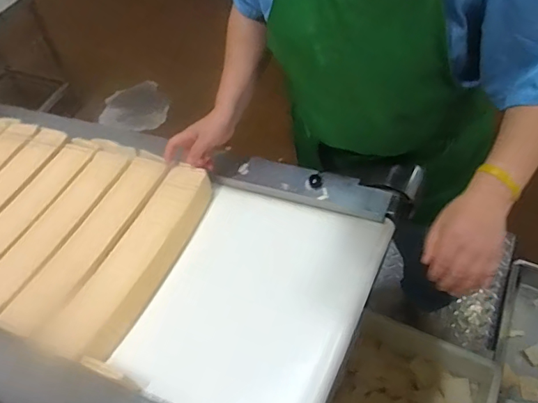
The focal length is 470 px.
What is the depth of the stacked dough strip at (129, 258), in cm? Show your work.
Endpoints: (207, 174), (59, 356)
Physical size: about 38.7 cm
Apparent size = sqrt((207 - 59)^2 + (356 - 174)^2) = 235 px
Distance = focal length * physical size / apparent size = 470 * 38.7 / 235 = 77.4 cm
